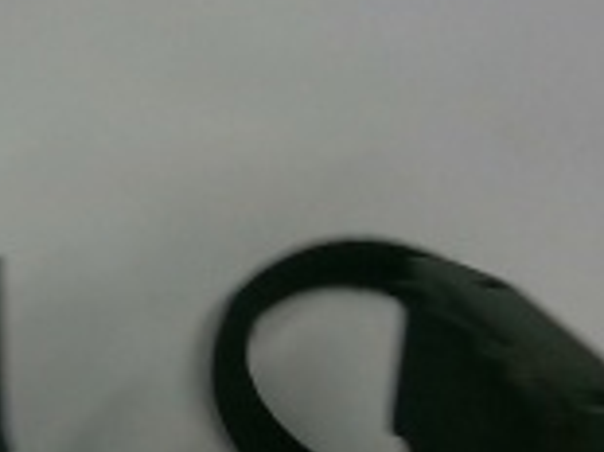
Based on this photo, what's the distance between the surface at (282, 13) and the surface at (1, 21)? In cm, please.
5.4 centimetres
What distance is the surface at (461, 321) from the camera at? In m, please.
0.089 metres
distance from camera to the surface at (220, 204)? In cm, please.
14.3 centimetres
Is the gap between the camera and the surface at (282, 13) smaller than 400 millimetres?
yes
